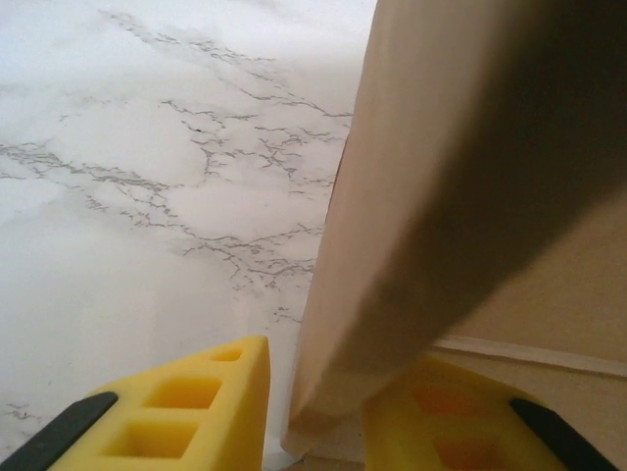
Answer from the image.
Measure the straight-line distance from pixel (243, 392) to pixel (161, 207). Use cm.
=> 13.1 cm
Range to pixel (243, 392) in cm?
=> 6.5 cm
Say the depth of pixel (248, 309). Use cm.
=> 15.9 cm
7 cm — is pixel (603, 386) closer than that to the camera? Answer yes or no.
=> no
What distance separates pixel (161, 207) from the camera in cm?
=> 17.5 cm
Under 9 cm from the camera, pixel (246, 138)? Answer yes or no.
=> no
